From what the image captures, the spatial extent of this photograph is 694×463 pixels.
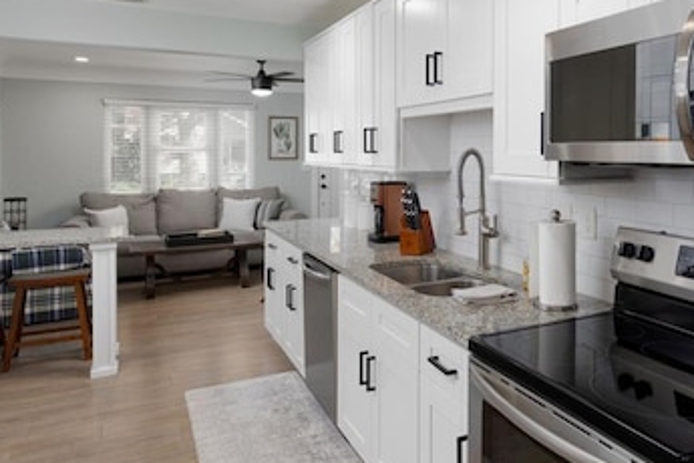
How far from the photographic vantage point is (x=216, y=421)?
3.59 m

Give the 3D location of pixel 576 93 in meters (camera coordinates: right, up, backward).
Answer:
(0.67, 0.40, -1.64)

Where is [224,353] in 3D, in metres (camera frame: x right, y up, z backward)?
(-0.84, -0.86, -4.78)

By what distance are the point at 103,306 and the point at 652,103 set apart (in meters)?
3.95

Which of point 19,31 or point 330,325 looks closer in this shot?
point 330,325

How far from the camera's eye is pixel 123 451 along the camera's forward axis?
3363 mm

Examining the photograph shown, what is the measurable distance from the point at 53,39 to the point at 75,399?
7.91ft

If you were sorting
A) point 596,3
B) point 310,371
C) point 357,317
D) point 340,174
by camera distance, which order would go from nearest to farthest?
point 596,3
point 357,317
point 310,371
point 340,174

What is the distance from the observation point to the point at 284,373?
424 centimetres

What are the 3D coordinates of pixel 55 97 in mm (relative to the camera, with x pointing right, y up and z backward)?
(-3407, 1656, -7855)

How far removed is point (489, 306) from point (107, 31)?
375cm

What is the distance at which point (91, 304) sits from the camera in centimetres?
464

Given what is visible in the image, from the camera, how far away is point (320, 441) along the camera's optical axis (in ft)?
10.6

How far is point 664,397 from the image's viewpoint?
1.32 m

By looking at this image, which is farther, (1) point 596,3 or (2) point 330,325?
(2) point 330,325

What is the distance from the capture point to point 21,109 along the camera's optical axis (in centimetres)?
774

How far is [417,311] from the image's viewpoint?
6.95ft

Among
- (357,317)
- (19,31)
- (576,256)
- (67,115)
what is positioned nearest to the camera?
(576,256)

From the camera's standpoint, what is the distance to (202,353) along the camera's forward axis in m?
4.81

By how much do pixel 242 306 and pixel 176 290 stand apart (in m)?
1.12

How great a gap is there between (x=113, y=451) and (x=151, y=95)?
5.72 meters

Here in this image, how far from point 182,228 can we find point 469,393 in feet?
21.5
